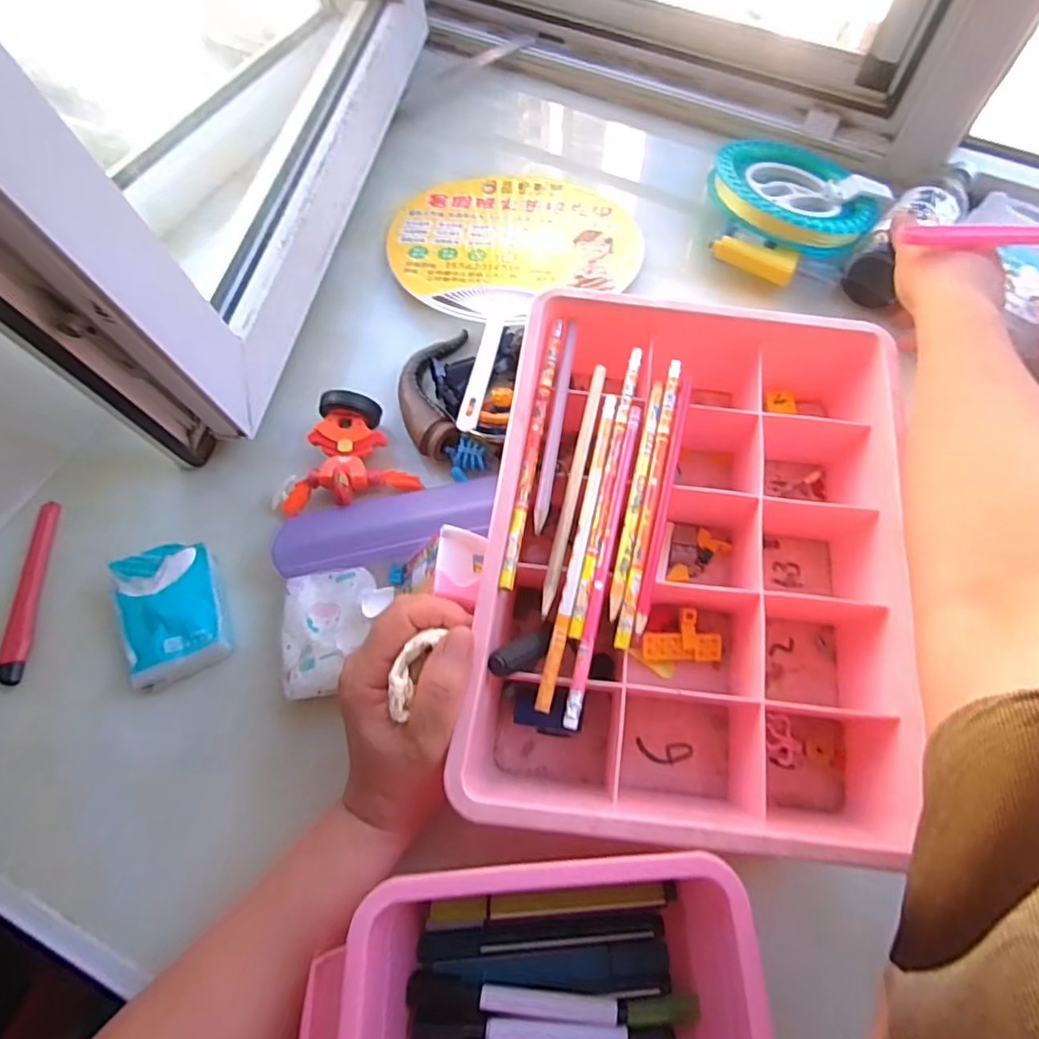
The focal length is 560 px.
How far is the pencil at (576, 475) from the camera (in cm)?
33.2
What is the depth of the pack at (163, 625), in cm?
34.8
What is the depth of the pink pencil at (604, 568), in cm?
31.6
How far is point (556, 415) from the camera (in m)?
0.340
